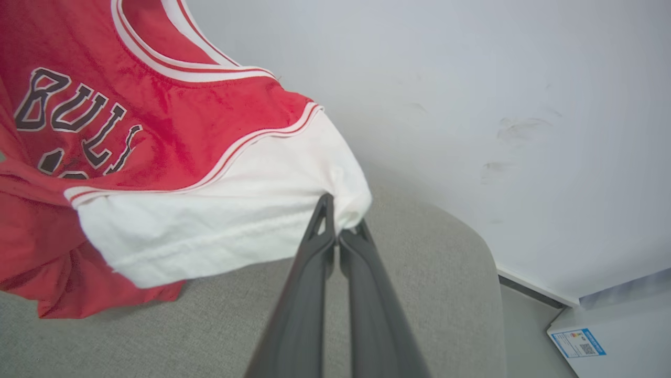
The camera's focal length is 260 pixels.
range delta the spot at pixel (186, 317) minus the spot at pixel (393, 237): -129 mm
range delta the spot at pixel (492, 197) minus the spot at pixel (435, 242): 194 mm
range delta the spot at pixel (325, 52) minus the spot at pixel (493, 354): 174 mm
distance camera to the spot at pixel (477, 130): 496 mm
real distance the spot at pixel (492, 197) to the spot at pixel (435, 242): 293 mm
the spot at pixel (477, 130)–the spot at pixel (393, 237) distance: 293 mm
